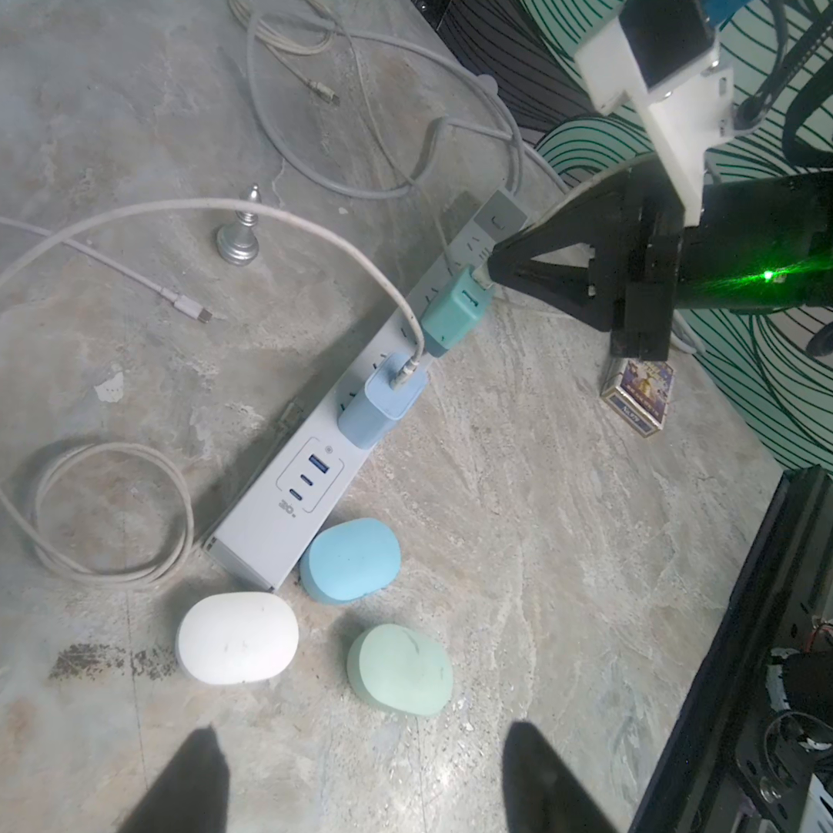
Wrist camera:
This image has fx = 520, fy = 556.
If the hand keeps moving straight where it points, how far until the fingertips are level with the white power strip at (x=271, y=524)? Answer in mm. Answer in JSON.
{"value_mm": 166}
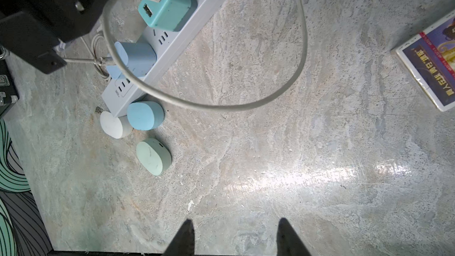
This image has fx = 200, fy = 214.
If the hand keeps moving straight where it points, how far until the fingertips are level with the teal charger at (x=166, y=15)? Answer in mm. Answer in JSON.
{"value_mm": 168}
